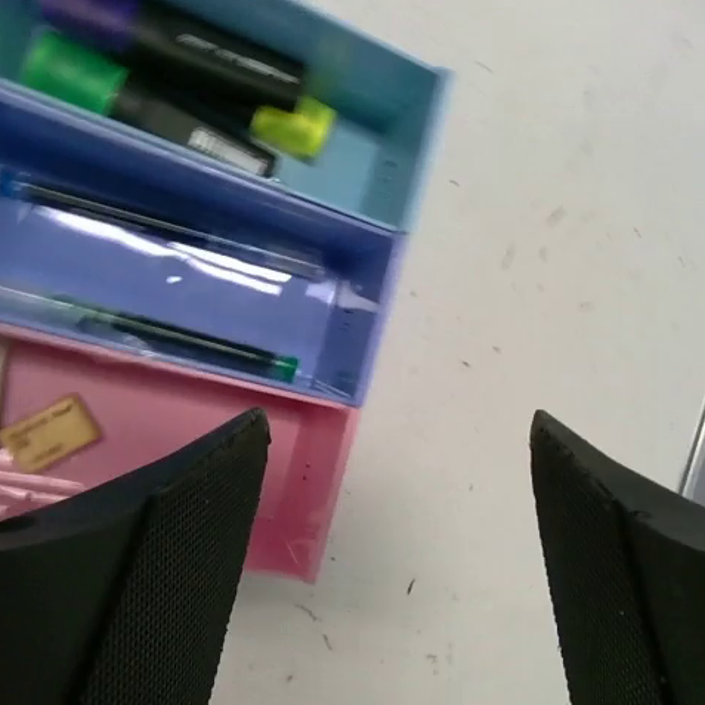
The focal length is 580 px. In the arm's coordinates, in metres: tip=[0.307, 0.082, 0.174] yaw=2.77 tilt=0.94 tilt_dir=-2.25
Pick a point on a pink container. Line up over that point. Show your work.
Pink container: pixel (150, 405)
Spot straight below the gripper: (320, 398)
Offset right in the image ≈ -0.067 m
Offset up in the image ≈ -0.008 m
Image right, in the arm's axes = (cos(yaw), sin(yaw)) = (cos(2.77), sin(2.77)) = (-0.932, 0.363)
Image up, in the arm's axes = (-sin(yaw), cos(yaw)) = (-0.363, -0.932)
Move = offset right × image right + offset up × image up = -0.067 × (-0.932, 0.363) + (-0.008) × (-0.363, -0.932) = (0.065, -0.017) m
Target = tip + move = (0.307, 0.082) + (0.065, -0.017) = (0.372, 0.065) m
Length of the move = √(0.065² + (-0.017)²) = 0.067 m
Lined up before the move (within 0.02 m)? 0.067 ≥ 0.02, so no
